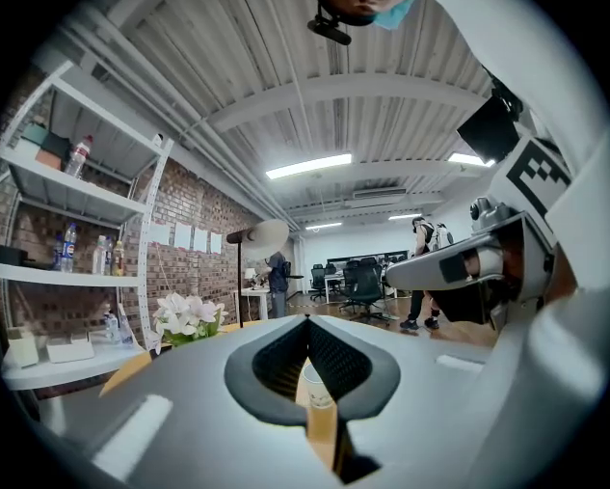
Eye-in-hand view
Depth of the point at (404,297) from the viewer? Measure in metres. Round it. Use a full sentence.

The picture puts the point at (404,297) at a depth of 3.4 m.

Which is nearest the camera out of the point at (403,250) and the point at (293,165)? Use a full sentence.

Measured from the camera, the closer of the point at (403,250) and the point at (293,165) is the point at (293,165).

Say how far the point at (404,297) is from the point at (325,186). Measure in metres. Round it. Use a full sentence.

The distance of the point at (404,297) from the point at (325,186) is about 3.6 m.

is the point at (325,186) further away than 1 m from cam

yes

How far does the camera sit from the point at (296,255)? Measure in metres. Round it. Use a full sentence.

The distance between the camera and the point at (296,255) comes out to 5.3 m.

At what distance from the camera does the point at (411,201) appear? Measure in metres. Round it. Use a full sentence.

Relative to the camera, the point at (411,201) sits at a depth of 3.7 m.

How far is the point at (343,198) to the point at (411,201)? Measure in metres. Round it. Use a full sentence.

In the real scene, the point at (343,198) and the point at (411,201) are separated by 2.2 m, point to point.

Range to the point at (343,198)? Measure in metres. Round it. Use a full sentence.

The estimated depth of the point at (343,198) from the camera is 3.9 m.

